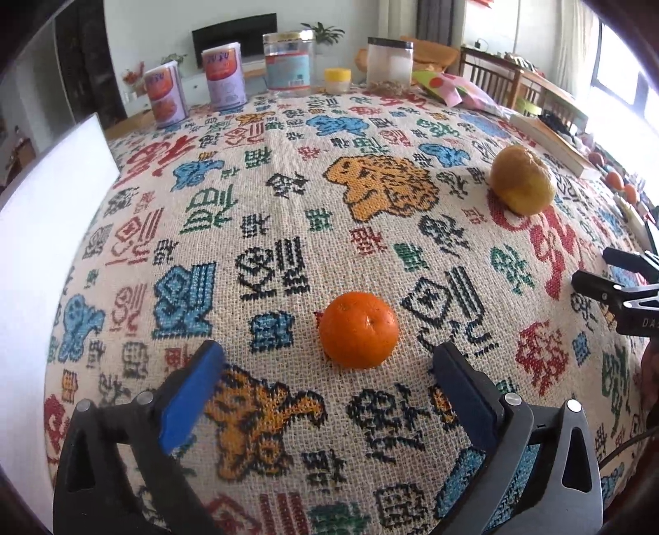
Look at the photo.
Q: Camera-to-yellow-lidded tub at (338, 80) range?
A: 34.5 centimeters
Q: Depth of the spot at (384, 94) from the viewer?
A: 36.3 centimeters
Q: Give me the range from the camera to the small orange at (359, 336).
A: 9.2 centimeters
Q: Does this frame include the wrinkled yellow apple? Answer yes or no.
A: yes
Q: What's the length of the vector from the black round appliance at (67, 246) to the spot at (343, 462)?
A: not in view
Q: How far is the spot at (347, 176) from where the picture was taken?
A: 19.4 centimeters
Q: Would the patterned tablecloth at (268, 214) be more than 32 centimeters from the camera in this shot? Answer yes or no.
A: no
